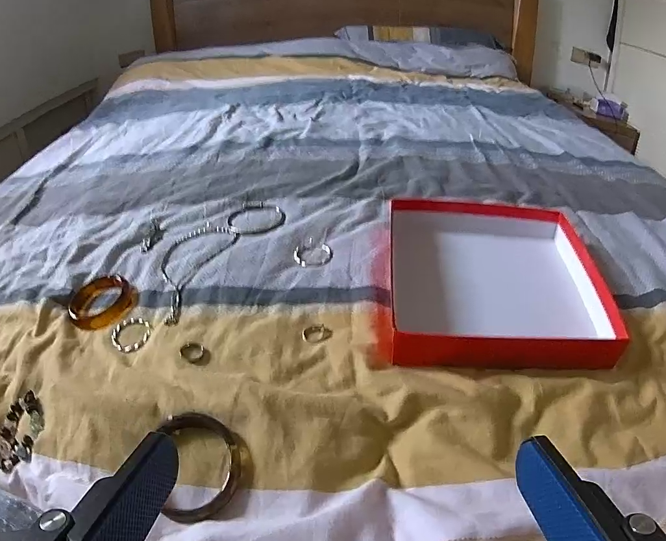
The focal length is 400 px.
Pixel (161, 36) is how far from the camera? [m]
The camera is 1.661 m from pixel (161, 36).

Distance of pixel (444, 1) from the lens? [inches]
The depth is 59.4 in.

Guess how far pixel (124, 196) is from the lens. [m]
Estimated at 0.575 m.

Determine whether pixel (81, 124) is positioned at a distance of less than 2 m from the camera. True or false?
true

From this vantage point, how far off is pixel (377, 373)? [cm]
Roughly 29.2 cm.

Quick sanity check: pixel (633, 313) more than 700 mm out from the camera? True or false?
false

